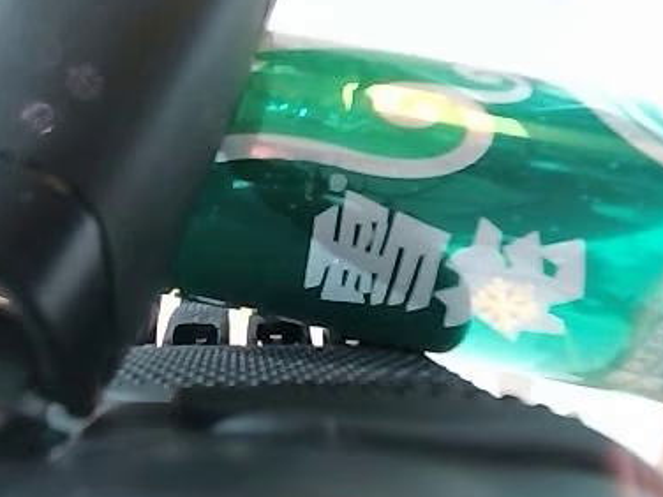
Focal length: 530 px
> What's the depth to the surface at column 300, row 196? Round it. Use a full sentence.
The surface at column 300, row 196 appears at a camera distance of 4 inches.
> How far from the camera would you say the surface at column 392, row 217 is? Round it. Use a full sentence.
The distance from the camera to the surface at column 392, row 217 is 4 inches.
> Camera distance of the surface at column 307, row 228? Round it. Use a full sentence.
The depth of the surface at column 307, row 228 is 4 inches.
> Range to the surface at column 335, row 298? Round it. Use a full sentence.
Seen from the camera, the surface at column 335, row 298 lies at a depth of 4 inches.
